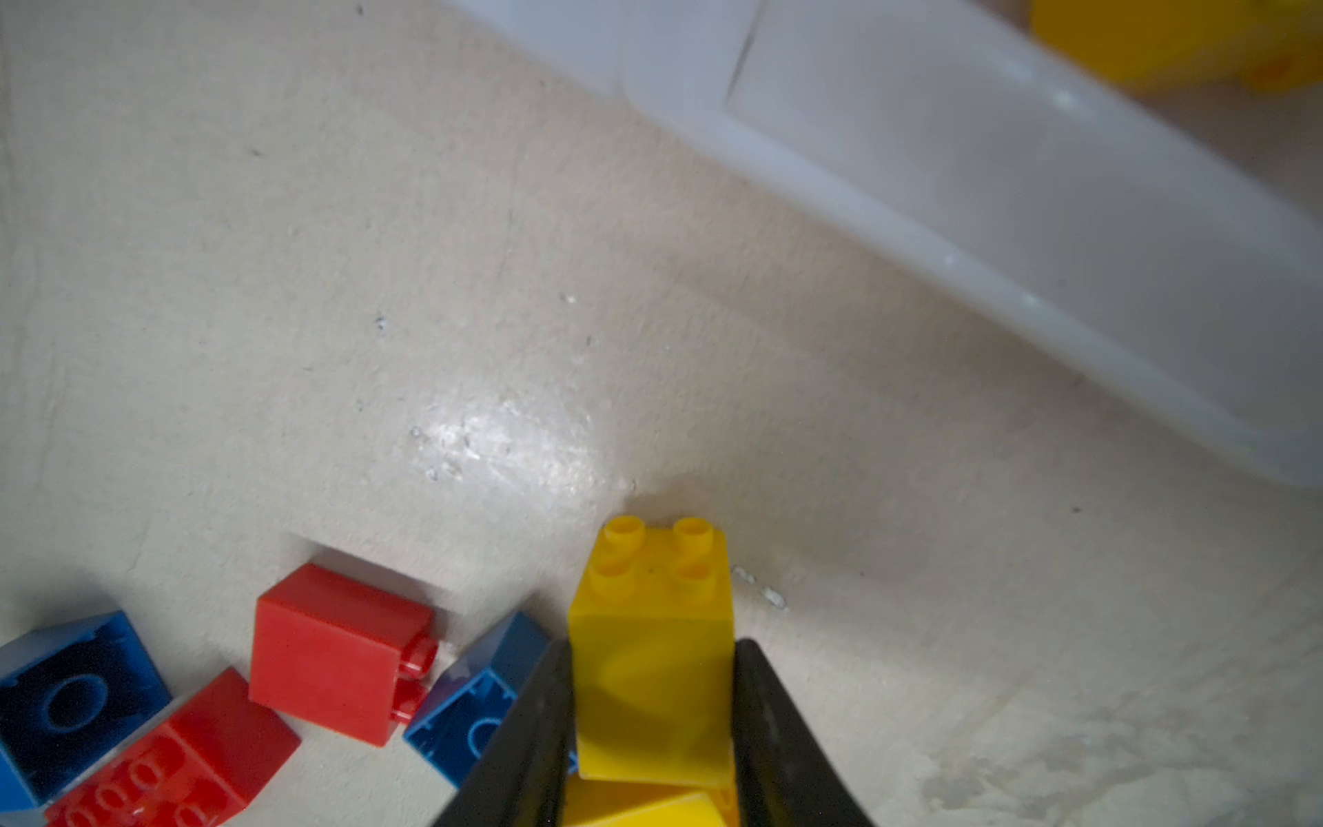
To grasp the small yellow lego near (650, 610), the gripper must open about 0.03 m.
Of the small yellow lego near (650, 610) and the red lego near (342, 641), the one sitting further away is the red lego.
